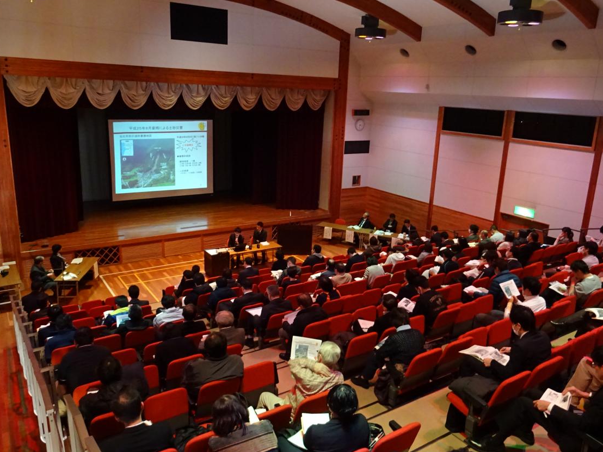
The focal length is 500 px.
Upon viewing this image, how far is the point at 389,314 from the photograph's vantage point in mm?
5091

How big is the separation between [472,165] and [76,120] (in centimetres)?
969

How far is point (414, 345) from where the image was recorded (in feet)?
14.6

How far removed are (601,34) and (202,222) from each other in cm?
953

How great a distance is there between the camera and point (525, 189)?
1135 cm

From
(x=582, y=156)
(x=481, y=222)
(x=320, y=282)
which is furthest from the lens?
(x=481, y=222)

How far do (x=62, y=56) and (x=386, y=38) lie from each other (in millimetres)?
7233

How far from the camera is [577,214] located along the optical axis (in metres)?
10.4

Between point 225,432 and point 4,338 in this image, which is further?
point 4,338

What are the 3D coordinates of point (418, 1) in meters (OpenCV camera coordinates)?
(2.32, -4.46, 9.85)

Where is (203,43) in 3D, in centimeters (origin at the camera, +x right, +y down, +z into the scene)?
(-223, -417, 1147)

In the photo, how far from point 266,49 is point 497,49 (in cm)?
537

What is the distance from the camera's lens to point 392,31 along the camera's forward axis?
38.8 feet

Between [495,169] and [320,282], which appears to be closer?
[320,282]

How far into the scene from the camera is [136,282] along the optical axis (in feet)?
34.5

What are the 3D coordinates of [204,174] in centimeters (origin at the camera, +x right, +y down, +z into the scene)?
(-272, -144, 1413)

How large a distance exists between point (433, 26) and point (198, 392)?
9613 millimetres

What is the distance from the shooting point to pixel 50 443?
3.93 m

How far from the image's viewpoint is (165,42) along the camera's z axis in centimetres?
1099

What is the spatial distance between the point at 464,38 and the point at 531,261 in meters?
5.04

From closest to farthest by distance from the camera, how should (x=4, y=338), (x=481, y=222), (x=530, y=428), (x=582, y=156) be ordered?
(x=530, y=428), (x=4, y=338), (x=582, y=156), (x=481, y=222)

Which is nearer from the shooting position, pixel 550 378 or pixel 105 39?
pixel 550 378

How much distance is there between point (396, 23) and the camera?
10.7m
